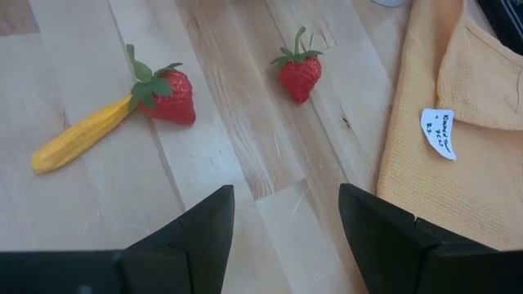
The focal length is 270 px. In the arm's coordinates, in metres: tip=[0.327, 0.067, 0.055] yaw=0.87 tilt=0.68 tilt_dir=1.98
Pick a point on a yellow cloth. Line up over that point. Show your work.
Yellow cloth: at (460, 76)
Spot straight below the gripper: (241, 201)
Gap right in the image: about 0.227 m
Gap up in the image: about 0.129 m
Image right, in the arm's axes = (cos(yaw), sin(yaw)) = (cos(0.87), sin(0.87)) = (0.645, 0.764)
Image up, in the arm's axes = (-sin(yaw), cos(yaw)) = (-0.764, 0.645)
Move = gap right * image right + gap up * image up = 0.227 * (0.645, 0.764) + 0.129 * (-0.764, 0.645) = (0.048, 0.257) m
Target = tip + move = (0.327, 0.067) + (0.048, 0.257) = (0.375, 0.324) m
Length of the move = sqrt(0.048^2 + 0.257^2) = 0.261 m
Lined up before the move (within 0.02 m)? 0.261 >= 0.02, so no
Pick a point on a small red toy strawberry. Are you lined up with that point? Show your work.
Small red toy strawberry: at (300, 65)
Spot straight below the gripper: (241, 201)
Gap right in the image: about 0.036 m
Gap up in the image: about 0.094 m
Image right, in the arm's axes = (cos(yaw), sin(yaw)) = (cos(0.87), sin(0.87)) = (0.645, 0.764)
Image up, in the arm's axes = (-sin(yaw), cos(yaw)) = (-0.764, 0.645)
Move = gap right * image right + gap up * image up = 0.036 * (0.645, 0.764) + 0.094 * (-0.764, 0.645) = (-0.049, 0.088) m
Target = tip + move = (0.327, 0.067) + (-0.049, 0.088) = (0.278, 0.155) m
Length of the move = sqrt((-0.049)^2 + 0.088^2) = 0.101 m
Lined up (within 0.02 m)? 0.101 >= 0.02, so no
